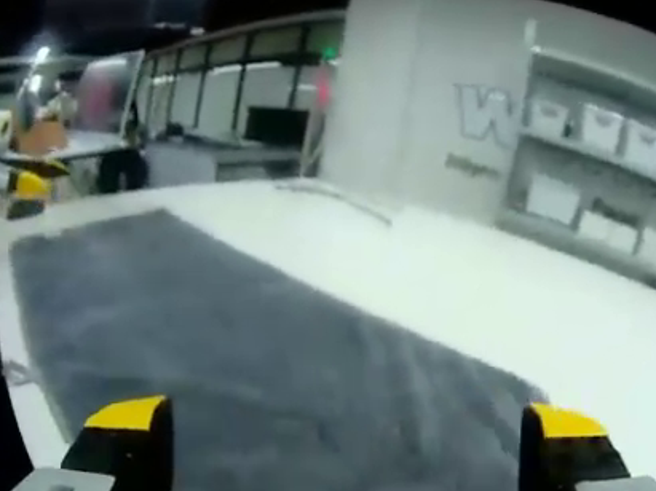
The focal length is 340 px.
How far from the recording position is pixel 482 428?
0.222 metres

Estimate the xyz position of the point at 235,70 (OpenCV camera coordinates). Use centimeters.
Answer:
(-135.6, -255.0, 435.3)

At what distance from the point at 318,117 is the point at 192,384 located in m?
2.967

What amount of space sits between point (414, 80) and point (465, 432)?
296.7 centimetres

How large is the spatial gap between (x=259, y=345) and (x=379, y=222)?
0.599 m

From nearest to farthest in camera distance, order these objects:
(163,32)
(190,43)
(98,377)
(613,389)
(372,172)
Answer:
(98,377) → (613,389) → (163,32) → (372,172) → (190,43)

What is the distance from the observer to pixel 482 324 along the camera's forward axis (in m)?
0.407

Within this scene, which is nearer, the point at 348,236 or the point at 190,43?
the point at 348,236

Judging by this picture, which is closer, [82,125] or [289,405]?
[289,405]

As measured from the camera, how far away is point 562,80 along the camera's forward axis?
190.1 centimetres

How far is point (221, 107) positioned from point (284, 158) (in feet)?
8.123

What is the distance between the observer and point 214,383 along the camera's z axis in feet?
0.780

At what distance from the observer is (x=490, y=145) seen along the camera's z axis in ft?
7.959

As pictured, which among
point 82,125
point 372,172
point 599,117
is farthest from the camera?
point 372,172

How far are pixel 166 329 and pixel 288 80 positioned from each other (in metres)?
4.268

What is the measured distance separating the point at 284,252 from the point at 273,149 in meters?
2.438

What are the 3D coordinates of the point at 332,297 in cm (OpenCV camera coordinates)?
(0.6, 6.4, 41.6)

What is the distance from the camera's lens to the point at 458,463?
0.188m

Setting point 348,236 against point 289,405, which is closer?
point 289,405

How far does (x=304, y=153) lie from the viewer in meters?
3.018

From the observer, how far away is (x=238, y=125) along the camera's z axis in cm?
447.8

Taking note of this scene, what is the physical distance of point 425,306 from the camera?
434 millimetres

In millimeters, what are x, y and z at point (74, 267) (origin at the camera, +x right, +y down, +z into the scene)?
(-335, 26, 356)
